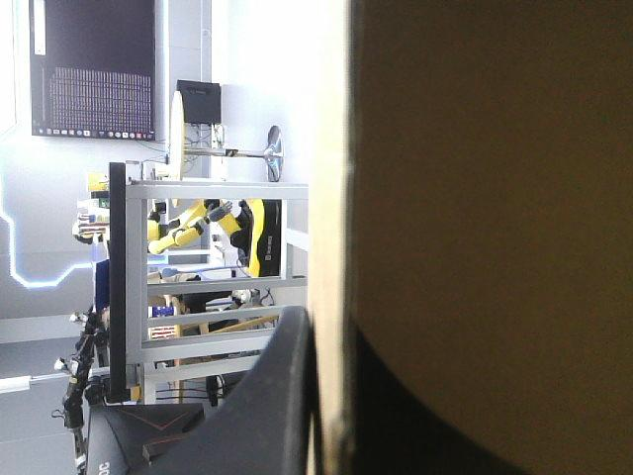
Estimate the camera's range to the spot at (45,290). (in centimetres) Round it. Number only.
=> 402
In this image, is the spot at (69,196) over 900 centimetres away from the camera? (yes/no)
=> no
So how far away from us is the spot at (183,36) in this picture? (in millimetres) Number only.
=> 4228
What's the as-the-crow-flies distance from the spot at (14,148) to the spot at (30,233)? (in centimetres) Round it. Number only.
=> 67
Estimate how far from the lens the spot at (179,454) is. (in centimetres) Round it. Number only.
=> 6
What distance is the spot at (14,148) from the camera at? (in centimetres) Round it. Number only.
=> 379
